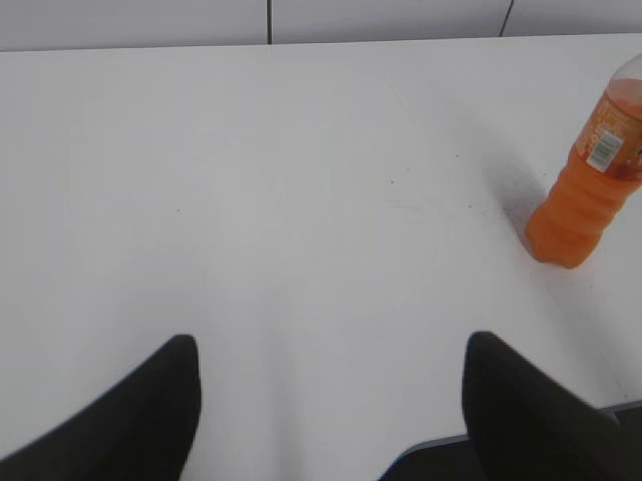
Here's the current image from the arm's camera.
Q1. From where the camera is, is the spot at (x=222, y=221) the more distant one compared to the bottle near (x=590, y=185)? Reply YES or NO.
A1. YES.

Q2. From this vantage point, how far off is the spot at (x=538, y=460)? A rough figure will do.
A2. Roughly 0.09 m.

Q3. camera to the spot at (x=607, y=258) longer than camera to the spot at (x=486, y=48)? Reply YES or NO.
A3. NO.

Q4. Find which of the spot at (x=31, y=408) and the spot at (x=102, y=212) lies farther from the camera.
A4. The spot at (x=102, y=212).

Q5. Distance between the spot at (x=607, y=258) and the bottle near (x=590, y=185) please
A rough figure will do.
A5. Roughly 0.11 m.

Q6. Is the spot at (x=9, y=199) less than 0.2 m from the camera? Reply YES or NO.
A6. NO.

